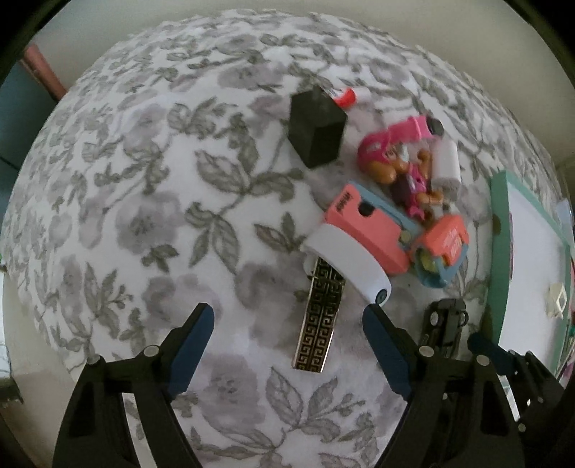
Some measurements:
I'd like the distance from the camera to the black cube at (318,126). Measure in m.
Around 0.125 meters
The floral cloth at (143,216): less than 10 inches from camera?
Yes
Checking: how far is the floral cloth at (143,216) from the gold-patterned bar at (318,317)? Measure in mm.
Around 166 millimeters
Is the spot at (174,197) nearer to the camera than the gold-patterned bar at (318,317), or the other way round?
The gold-patterned bar at (318,317)
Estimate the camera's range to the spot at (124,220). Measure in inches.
Around 6.5 inches
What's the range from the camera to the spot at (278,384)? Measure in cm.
Around 14.2 centimeters
